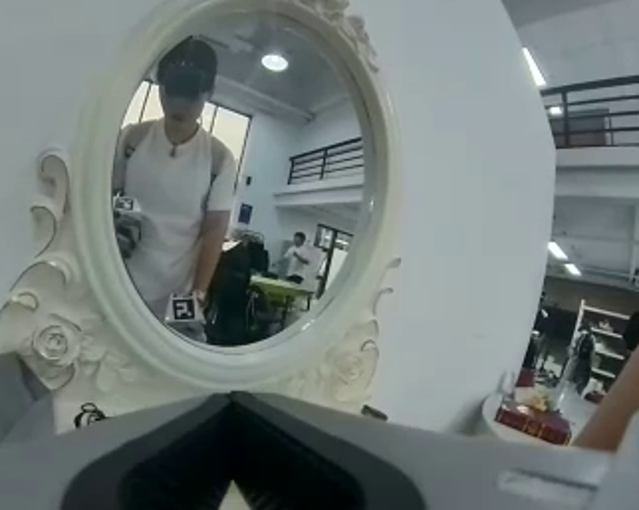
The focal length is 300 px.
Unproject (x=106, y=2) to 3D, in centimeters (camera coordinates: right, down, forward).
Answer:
(-24.8, -33.7, 24.9)

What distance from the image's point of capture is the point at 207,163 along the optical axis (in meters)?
0.42

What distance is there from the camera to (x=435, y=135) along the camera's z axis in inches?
27.16

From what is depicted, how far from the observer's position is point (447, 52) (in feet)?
2.37

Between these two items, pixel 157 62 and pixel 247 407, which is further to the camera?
pixel 157 62

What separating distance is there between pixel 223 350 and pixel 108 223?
268mm

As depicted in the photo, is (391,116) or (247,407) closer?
(247,407)

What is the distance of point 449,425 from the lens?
1070 mm

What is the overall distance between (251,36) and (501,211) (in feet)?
3.11

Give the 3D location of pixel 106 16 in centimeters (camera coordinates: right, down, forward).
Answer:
(-24.7, -31.5, 25.4)

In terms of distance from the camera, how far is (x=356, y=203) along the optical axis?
0.61m

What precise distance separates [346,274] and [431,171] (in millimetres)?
322

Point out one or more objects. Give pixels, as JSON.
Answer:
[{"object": "oval mirror", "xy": [245, 183]}]

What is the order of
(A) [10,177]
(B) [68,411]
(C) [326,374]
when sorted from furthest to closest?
(C) [326,374]
(B) [68,411]
(A) [10,177]

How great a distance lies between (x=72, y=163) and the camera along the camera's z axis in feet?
0.84

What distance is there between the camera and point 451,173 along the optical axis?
2.465ft

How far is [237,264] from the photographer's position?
0.47 metres

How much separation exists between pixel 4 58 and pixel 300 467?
0.47 meters
